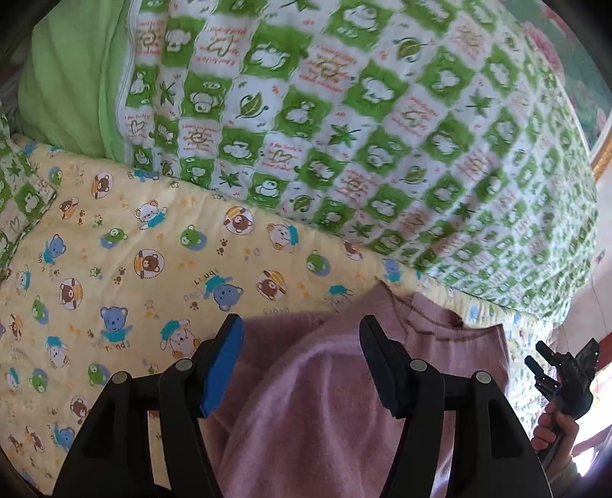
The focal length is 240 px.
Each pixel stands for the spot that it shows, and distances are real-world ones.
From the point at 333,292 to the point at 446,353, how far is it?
0.183m

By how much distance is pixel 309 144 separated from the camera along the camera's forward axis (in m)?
0.190

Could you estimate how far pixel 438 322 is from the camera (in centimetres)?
27.6

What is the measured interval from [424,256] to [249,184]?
23.7 centimetres

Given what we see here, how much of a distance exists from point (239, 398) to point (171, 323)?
0.276 ft

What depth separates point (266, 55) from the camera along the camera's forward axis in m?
0.120

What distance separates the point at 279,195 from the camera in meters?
0.247

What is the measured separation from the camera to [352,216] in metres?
0.254

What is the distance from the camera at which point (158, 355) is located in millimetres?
160

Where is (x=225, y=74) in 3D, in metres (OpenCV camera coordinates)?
(-0.057, -0.136, 0.130)

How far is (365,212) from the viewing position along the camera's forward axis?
0.809 ft

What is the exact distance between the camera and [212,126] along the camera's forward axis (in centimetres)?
17.4

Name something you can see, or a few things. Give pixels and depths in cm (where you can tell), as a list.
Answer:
- small pink knit sweater [306, 402]
- yellow bear-print quilt [115, 276]: 16.6 cm
- plain green pillow [69, 88]
- bulky green-and-white checked quilt [363, 134]: 17.4 cm

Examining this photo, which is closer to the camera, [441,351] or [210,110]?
[210,110]

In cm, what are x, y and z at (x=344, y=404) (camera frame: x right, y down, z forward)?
(3.8, 12.8, 17.6)

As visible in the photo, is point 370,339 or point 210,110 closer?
point 370,339

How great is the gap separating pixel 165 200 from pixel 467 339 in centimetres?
44.5

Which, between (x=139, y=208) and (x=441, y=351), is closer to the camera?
(x=139, y=208)
